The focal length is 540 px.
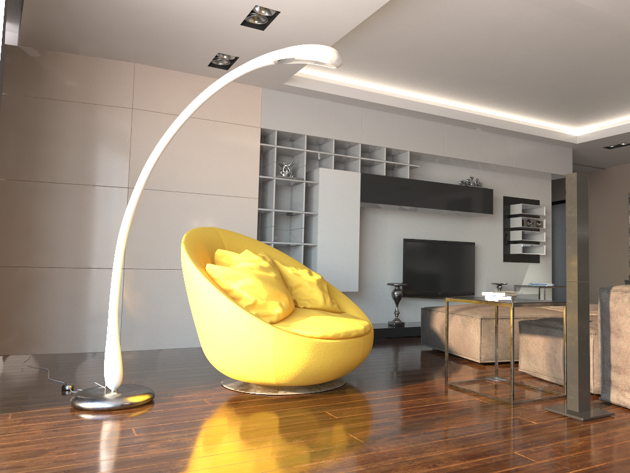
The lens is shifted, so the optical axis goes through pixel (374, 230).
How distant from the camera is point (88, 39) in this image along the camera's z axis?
428 centimetres

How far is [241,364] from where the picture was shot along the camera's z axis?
2891mm

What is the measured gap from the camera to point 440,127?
21.2 ft

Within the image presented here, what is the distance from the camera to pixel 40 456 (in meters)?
2.05

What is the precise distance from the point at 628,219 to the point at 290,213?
18.9 feet

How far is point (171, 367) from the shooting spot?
3.91 meters

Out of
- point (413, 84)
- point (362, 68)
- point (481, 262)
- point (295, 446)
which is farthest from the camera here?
point (481, 262)

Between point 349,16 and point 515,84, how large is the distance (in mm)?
2460

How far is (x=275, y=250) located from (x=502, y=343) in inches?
75.5

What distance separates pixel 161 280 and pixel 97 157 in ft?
3.84

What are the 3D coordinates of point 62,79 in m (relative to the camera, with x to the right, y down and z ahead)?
(-2.61, -1.27, 4.54)

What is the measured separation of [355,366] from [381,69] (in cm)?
311

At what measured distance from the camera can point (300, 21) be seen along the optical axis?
3.90 meters

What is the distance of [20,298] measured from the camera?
433cm

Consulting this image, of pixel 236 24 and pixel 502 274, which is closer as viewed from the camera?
pixel 236 24

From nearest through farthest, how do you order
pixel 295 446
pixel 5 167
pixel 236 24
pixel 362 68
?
1. pixel 295 446
2. pixel 236 24
3. pixel 5 167
4. pixel 362 68

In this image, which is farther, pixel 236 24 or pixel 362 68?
pixel 362 68

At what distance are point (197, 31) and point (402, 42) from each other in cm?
168

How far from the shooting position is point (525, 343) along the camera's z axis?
12.5 ft

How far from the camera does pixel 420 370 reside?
3982mm

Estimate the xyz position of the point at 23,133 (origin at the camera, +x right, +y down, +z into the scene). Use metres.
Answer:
(-2.86, -0.79, 4.41)

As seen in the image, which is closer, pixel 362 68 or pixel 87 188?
pixel 87 188

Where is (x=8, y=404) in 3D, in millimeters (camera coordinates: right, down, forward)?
(-1892, 895, 2800)
